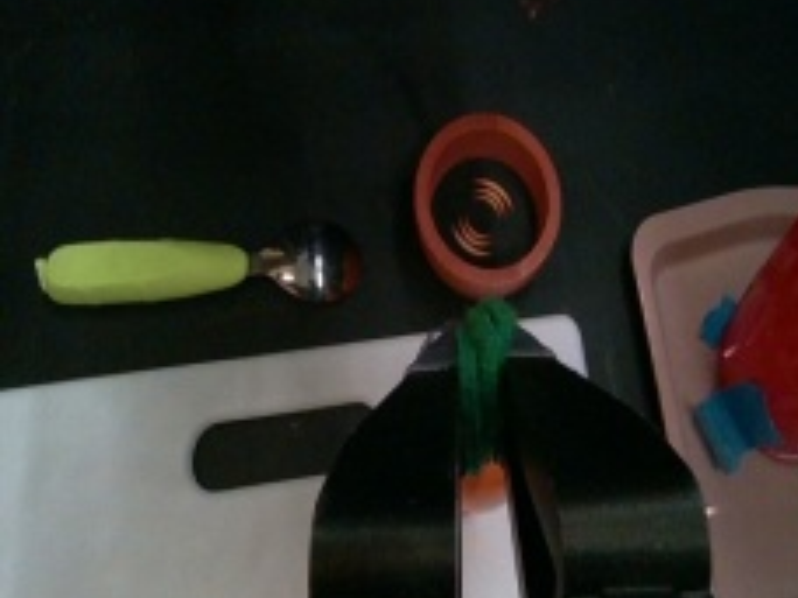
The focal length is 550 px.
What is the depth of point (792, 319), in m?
0.200
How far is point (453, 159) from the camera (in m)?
0.267
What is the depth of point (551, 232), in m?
0.246
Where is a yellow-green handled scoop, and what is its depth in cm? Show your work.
Pixel: (316, 264)
Endpoints: (36, 265), (358, 259)
Apparent size = √((358 − 36)² + (265 − 259)²) = 322 px
True size ≈ 14.3 cm
Depth = focal length × true size ÷ apparent size = 550 × 14.3 ÷ 322 = 24.4 cm
